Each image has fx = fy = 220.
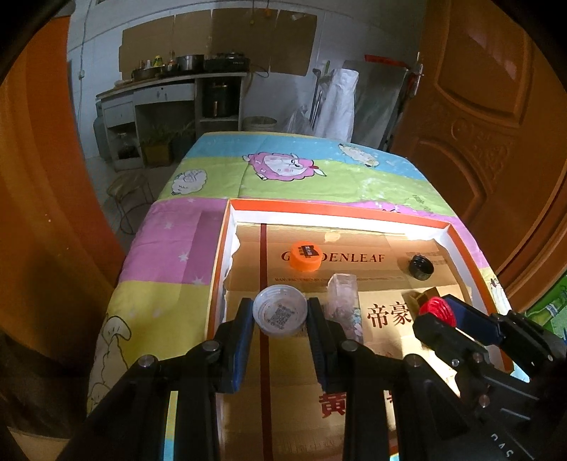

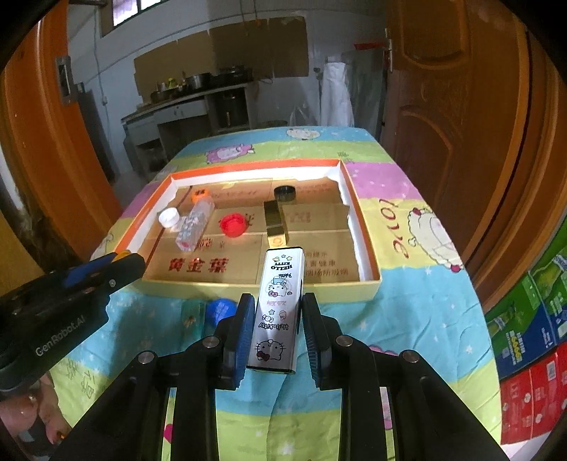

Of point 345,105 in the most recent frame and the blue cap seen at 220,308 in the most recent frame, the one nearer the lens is the blue cap seen at 220,308 in the most recent frame.
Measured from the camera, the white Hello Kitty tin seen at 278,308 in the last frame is 11.8 cm away.
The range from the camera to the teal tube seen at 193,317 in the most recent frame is 18.1 cm.
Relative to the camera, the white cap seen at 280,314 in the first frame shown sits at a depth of 11.5 cm.
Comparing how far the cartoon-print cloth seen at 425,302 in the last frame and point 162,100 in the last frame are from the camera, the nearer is the cartoon-print cloth seen at 425,302 in the last frame.
